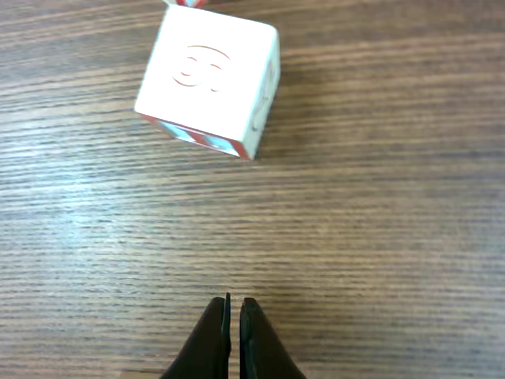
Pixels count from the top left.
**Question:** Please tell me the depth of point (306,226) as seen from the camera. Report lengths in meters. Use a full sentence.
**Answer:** Point (306,226) sits 0.110 m from the camera.

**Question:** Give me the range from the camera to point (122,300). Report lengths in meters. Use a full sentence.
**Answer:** Point (122,300) sits 0.114 m from the camera.

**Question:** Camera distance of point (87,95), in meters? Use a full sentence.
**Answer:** Point (87,95) sits 0.122 m from the camera.

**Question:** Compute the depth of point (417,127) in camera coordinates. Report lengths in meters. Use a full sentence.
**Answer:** Point (417,127) lies at roughly 0.109 m from the camera.

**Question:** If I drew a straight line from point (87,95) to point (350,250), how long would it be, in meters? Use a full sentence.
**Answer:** The direct distance between point (87,95) and point (350,250) works out to 0.106 m.

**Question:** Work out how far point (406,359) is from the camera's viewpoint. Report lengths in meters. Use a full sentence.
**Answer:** Along the camera's viewing axis, point (406,359) is 0.104 m out.

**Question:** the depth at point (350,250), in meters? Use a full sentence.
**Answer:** The camera is separated from point (350,250) by 0.108 m.

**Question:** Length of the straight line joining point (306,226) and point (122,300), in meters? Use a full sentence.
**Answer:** Going straight from point (306,226) to point (122,300) covers 0.067 m.

